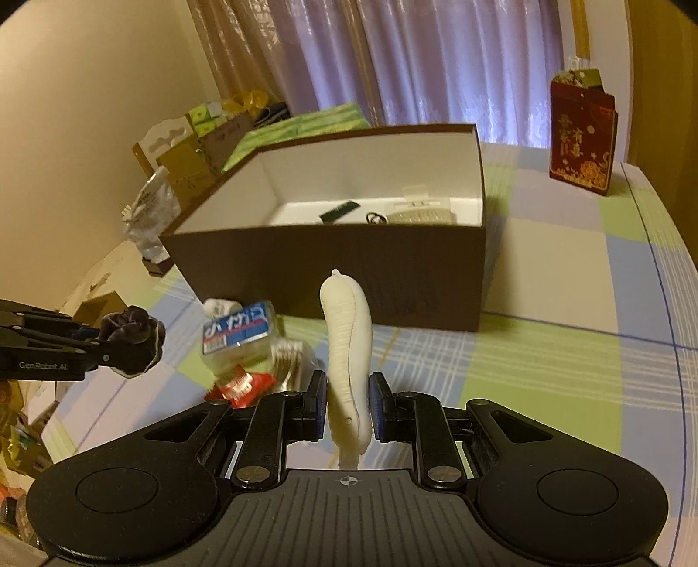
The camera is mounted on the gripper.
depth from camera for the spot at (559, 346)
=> About 24.9 cm
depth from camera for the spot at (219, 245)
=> About 30.2 cm
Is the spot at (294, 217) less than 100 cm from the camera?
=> Yes
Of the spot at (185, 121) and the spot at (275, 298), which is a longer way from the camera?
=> The spot at (185, 121)
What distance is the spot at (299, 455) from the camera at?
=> About 23.8 cm
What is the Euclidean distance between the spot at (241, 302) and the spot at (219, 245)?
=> About 8.6 cm
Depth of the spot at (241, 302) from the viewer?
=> About 36.6 cm
